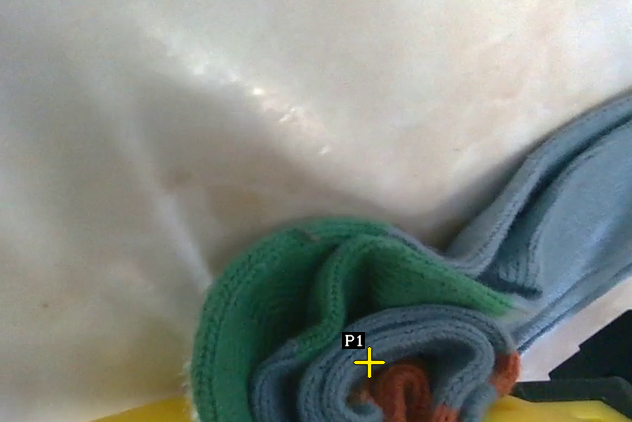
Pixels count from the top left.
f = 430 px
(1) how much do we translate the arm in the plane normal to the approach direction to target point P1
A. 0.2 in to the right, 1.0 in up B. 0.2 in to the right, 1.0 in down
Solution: A
